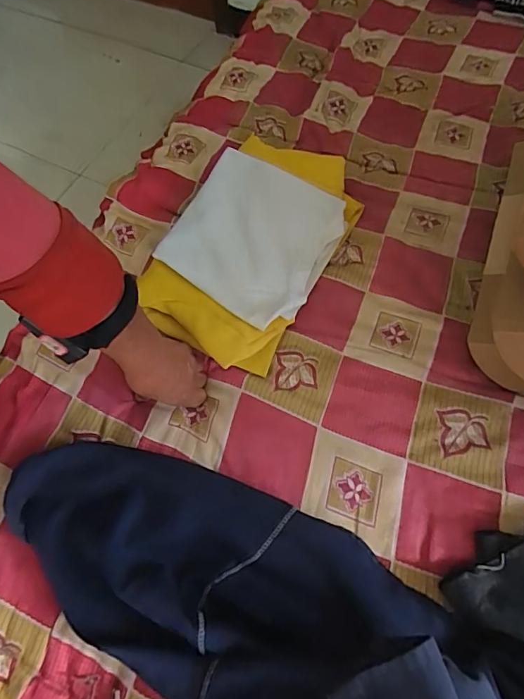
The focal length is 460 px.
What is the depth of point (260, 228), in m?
0.610
